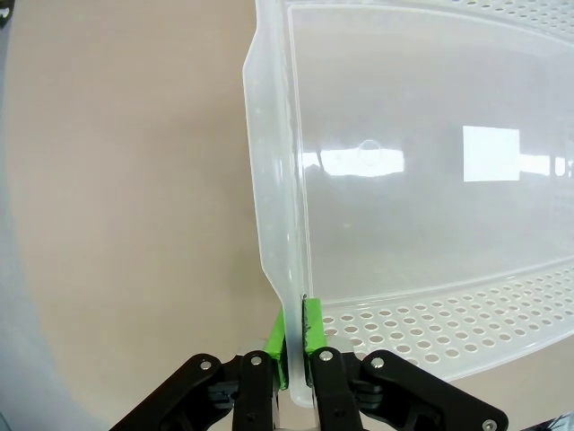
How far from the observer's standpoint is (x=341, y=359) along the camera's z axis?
98 mm

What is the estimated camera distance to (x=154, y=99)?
20.4 cm

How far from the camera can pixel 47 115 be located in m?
0.205

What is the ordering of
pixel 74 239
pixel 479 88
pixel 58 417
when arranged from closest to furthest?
pixel 479 88 → pixel 74 239 → pixel 58 417

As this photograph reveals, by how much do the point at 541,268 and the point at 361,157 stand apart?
0.633ft

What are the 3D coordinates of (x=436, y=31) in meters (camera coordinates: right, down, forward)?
(0.107, -0.130, 0.178)

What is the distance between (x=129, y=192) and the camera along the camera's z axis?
0.217 m

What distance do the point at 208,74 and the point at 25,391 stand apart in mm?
406

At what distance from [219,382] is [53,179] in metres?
0.220

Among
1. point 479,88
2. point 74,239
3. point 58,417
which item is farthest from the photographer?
point 58,417

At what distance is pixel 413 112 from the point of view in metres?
0.193

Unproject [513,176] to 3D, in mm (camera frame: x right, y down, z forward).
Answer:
(177, -35, 200)

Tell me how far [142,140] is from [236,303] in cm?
13.5

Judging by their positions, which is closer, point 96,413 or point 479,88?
point 479,88

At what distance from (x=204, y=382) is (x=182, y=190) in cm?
15.1

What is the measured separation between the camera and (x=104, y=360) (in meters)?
0.249

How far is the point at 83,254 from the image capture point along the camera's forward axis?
0.228 m

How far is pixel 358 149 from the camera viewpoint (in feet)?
0.655

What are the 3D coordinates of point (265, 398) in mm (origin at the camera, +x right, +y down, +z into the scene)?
(-4, 51, 86)

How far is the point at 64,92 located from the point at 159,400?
0.777ft

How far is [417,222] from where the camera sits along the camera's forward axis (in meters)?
0.210

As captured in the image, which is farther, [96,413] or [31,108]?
[96,413]
